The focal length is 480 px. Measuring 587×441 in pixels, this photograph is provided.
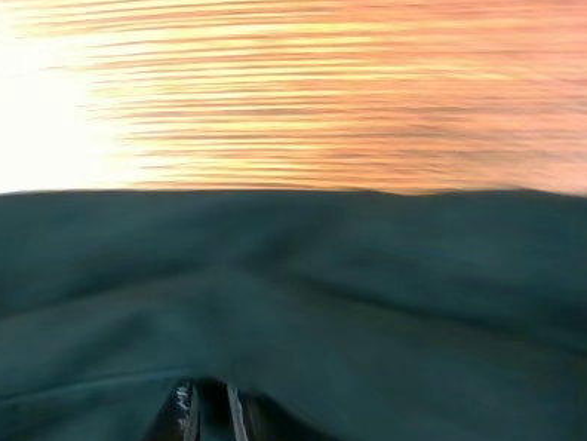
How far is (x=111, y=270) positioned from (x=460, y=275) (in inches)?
3.84

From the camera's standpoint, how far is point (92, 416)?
0.428 feet

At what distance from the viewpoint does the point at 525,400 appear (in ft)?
0.440

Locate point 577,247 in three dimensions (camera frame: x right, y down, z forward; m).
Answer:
(0.074, 0.007, 0.139)

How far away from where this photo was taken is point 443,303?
138 mm

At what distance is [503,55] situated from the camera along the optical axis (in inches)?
5.37

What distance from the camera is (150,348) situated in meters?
0.130

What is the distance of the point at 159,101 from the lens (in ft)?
0.446

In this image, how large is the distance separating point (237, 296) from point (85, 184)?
5.5 cm

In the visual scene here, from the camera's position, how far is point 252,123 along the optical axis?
13.4cm

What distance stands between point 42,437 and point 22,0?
0.442 feet

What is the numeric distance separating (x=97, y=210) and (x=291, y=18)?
0.078 m

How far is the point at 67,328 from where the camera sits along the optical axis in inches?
5.14

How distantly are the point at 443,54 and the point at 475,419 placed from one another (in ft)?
0.319

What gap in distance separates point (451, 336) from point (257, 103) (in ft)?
0.272

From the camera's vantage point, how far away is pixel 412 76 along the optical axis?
5.35 inches

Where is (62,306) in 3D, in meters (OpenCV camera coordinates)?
(-0.068, 0.025, 0.133)

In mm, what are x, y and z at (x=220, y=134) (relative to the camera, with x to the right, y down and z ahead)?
(-21, -24, 134)
